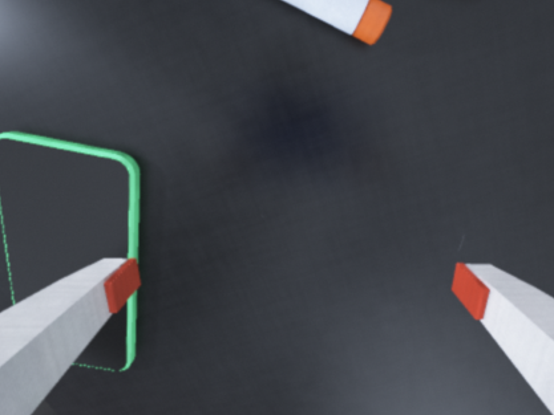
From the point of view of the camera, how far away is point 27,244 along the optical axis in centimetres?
18.1

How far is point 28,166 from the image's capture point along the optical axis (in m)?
0.163

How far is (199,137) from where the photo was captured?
15.8 cm

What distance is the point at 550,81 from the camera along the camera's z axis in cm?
13.5

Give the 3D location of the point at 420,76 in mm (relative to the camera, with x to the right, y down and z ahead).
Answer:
(69, -63, 139)

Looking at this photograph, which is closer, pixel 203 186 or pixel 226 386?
pixel 203 186

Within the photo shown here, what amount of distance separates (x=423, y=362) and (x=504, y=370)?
56 millimetres

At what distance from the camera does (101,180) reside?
163mm

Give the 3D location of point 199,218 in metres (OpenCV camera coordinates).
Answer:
(-0.044, 0.005, 0.176)

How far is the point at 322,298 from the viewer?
192 mm

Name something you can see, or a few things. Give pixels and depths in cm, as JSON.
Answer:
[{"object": "phone", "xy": [69, 224], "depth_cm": 17.4}]

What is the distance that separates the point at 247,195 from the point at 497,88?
136 millimetres

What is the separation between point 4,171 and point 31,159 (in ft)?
0.057

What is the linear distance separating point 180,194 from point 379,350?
16.4cm

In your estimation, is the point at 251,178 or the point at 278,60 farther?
the point at 251,178

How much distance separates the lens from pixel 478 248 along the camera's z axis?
0.171m

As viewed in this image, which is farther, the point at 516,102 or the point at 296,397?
the point at 296,397

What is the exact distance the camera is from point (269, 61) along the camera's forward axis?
142 mm
